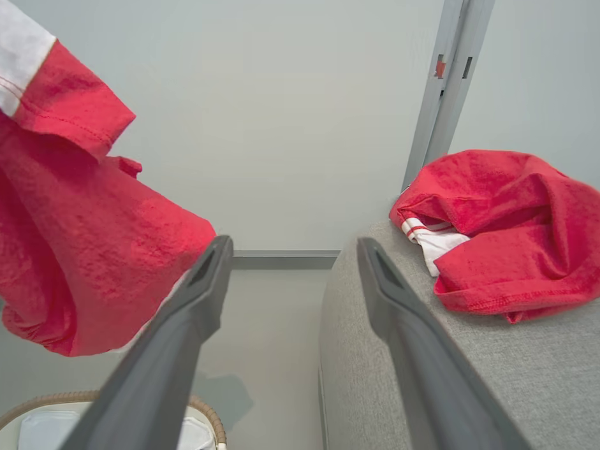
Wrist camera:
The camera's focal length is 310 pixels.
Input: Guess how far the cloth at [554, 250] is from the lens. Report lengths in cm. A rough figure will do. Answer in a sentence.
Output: In this image, the depth of the cloth at [554, 250] is roughly 24 cm.
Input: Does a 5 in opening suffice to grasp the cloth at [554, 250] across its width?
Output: no
